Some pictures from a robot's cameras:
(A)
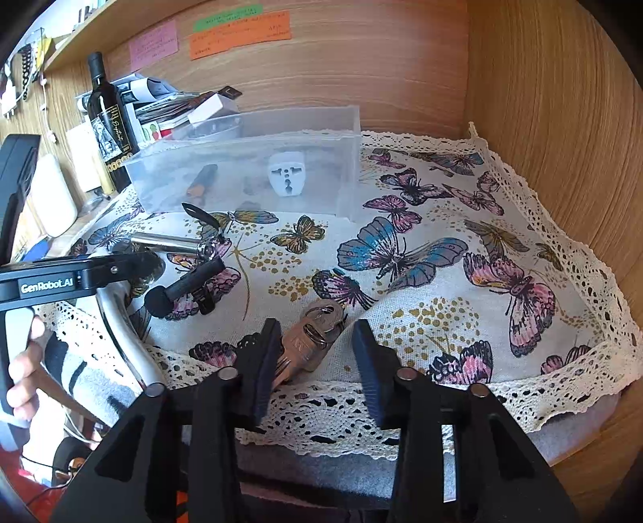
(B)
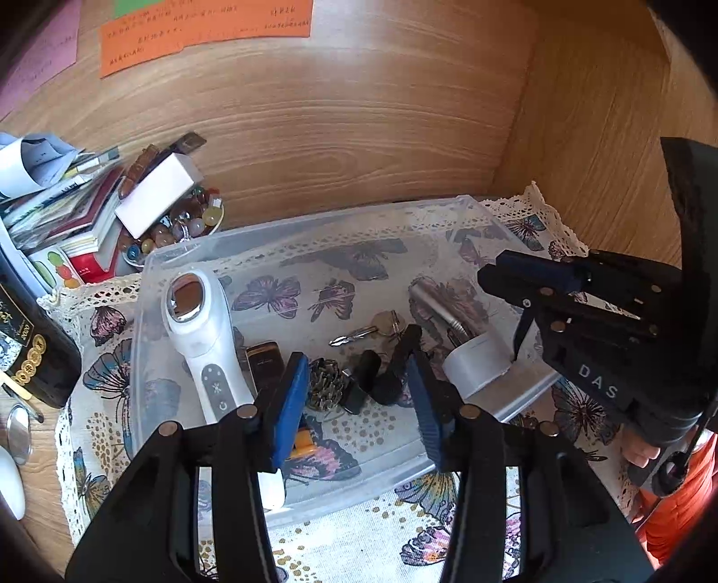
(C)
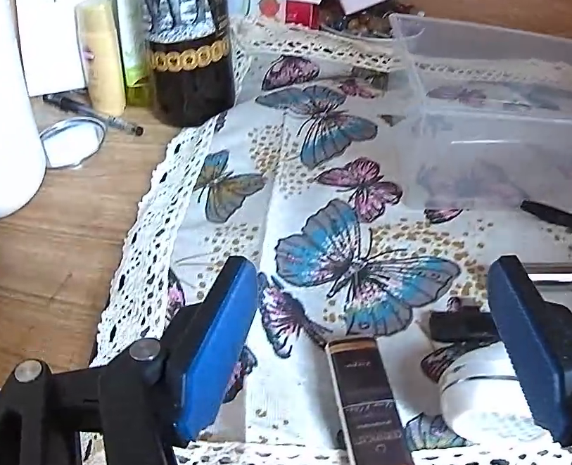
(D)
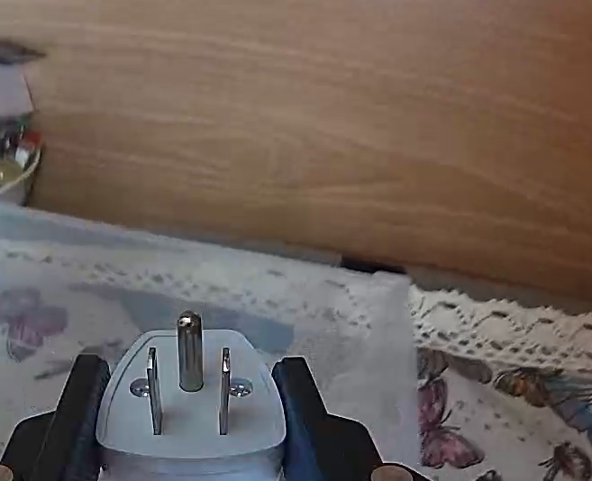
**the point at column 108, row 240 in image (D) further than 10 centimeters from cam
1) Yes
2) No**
1) Yes

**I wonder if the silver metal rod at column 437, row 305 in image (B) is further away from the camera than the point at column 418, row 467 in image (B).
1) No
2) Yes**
2) Yes

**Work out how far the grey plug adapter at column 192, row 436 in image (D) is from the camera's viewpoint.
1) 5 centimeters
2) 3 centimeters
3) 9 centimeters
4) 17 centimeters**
3) 9 centimeters

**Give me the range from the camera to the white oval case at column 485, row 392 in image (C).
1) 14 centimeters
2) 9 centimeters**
1) 14 centimeters

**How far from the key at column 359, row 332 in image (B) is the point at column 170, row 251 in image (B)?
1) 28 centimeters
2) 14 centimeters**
2) 14 centimeters

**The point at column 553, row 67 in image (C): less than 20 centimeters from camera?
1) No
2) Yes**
1) No

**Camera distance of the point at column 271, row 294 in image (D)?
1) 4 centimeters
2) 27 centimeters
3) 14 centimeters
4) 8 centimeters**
2) 27 centimeters

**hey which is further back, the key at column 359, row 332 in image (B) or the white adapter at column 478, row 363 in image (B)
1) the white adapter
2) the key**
2) the key

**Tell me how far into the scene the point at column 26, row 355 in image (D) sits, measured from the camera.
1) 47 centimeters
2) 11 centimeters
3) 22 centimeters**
3) 22 centimeters

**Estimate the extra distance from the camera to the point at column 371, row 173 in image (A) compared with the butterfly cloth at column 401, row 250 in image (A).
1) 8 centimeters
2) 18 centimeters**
1) 8 centimeters

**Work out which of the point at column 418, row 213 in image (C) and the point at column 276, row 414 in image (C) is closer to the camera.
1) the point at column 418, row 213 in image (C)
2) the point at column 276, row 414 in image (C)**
2) the point at column 276, row 414 in image (C)

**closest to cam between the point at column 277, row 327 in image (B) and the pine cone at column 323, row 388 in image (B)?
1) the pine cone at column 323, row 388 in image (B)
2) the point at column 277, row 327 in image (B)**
1) the pine cone at column 323, row 388 in image (B)

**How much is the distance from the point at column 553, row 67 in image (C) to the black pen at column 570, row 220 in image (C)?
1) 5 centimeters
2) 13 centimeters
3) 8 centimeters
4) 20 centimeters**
4) 20 centimeters

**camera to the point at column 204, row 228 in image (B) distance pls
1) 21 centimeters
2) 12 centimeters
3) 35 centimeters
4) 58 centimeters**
1) 21 centimeters

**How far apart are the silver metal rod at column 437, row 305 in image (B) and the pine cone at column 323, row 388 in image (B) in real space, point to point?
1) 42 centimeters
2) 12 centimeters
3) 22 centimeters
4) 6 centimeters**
2) 12 centimeters

